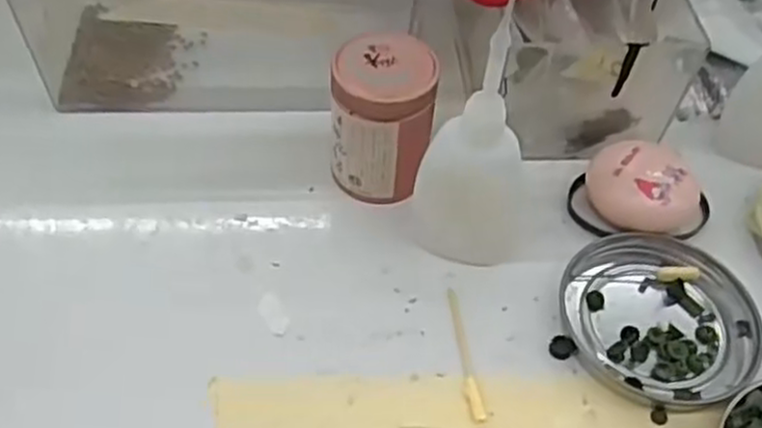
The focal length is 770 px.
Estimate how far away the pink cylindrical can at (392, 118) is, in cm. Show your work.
Edge pixels: (384, 32), (384, 204)
Physical size ≈ 7.5 cm
Size in pixels = 204 − 32 = 172 px
Distance from the camera = focal length × physical size / size in pixels = 770 × 7.5 / 172 = 33.6 cm
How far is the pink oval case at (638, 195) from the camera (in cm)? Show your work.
Edge pixels: (567, 198), (707, 198)
Physical size ≈ 6.3 cm
Size in pixels = 707 − 567 = 140 px
Distance from the camera = focal length × physical size / size in pixels = 770 × 6.3 / 140 = 34.6 cm
